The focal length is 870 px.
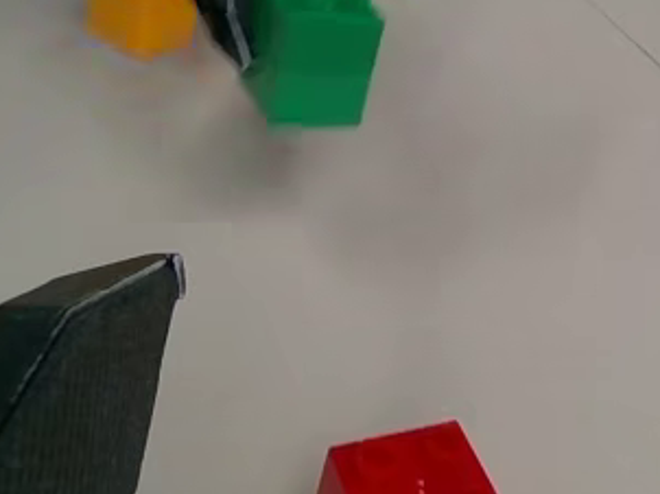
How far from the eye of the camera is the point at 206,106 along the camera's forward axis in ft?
1.105

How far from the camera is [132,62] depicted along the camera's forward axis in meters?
0.352

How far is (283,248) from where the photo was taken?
11.08 inches

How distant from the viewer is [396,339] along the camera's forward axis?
258 millimetres

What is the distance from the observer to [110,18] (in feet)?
1.156

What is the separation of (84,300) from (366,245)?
0.702ft

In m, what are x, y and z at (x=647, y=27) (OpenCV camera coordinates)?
(0.187, -0.130, 0.491)

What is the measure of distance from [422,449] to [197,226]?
12.7 centimetres

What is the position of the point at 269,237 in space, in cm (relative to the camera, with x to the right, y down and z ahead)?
(-1.9, -0.4, 28.4)

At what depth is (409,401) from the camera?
0.792 ft

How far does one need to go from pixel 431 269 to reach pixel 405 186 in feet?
0.147

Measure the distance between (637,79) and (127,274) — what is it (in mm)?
398

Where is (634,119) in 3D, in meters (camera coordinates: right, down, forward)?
(0.145, -0.061, 0.399)

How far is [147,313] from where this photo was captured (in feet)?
0.303

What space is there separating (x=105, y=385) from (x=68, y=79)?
27.4 cm

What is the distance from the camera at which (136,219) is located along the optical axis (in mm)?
280

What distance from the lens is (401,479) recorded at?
17.5cm
